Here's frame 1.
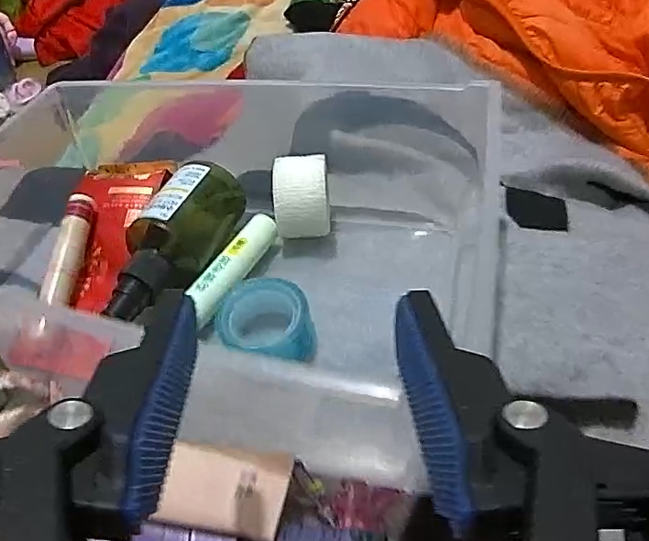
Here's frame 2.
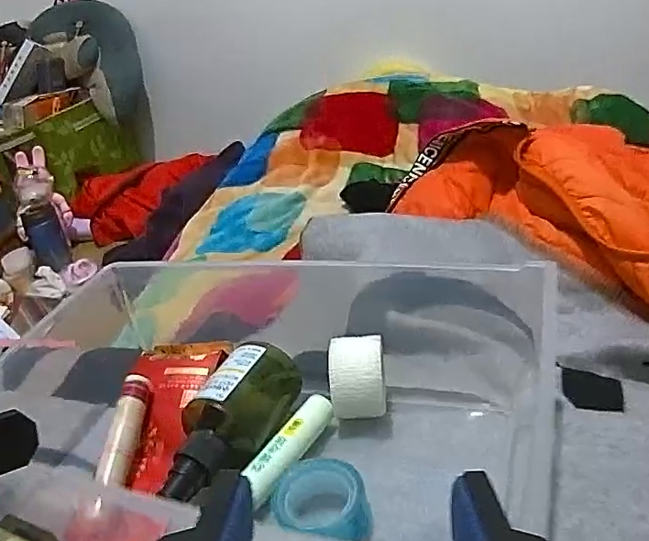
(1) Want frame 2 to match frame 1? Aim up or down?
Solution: Down
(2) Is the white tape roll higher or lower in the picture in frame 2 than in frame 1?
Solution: Lower
